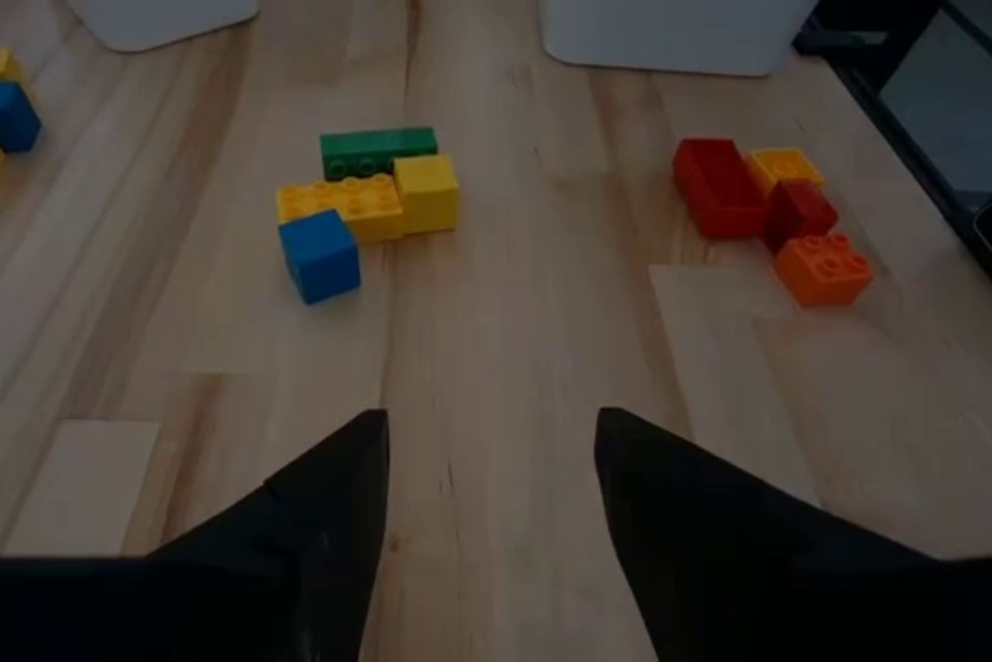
- Suppose a caption reads 'the orange block at [825, 273] appears on the right side of the blue cube at [318, 241]'. Is the caption correct?
- yes
- If the orange block at [825, 273] and the blue cube at [318, 241] were packed in a box in reverse order from how the photo shows them, which side would the blue cube at [318, 241] be on, right or left?
- right
- If a divider were set up midway between the green block at [359, 155] and the red block at [715, 181], which compartment would the red block at [715, 181] end up in, from the camera's view: right or left?
- right
